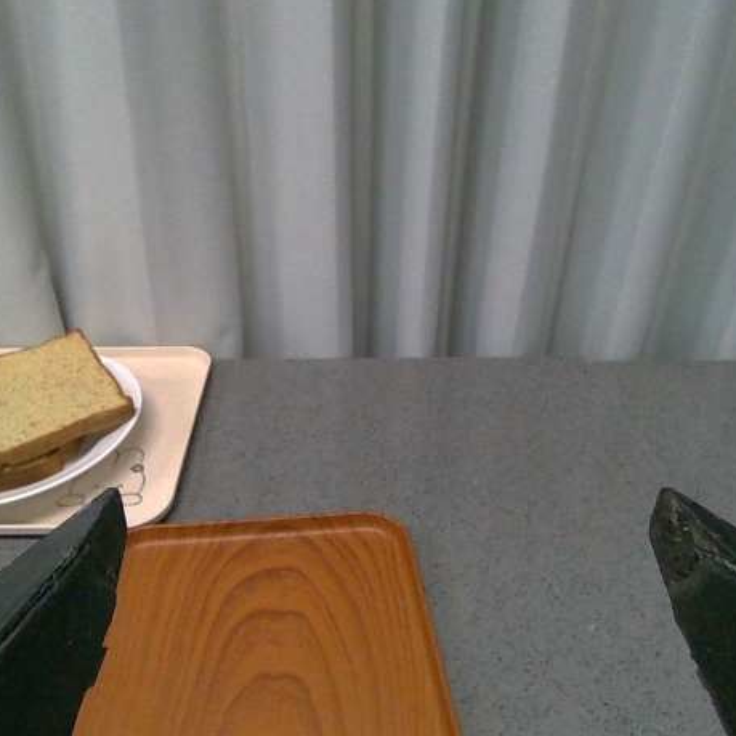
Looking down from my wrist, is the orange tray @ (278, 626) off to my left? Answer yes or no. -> Yes.
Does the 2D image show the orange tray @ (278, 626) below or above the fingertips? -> In the 2D image, the orange tray @ (278, 626) is below the fingertips.
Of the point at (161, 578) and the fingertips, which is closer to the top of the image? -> The fingertips are nearer the top of the image than the point at (161, 578).
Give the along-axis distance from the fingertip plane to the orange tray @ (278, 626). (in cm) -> 18.7 cm from the fingertips.
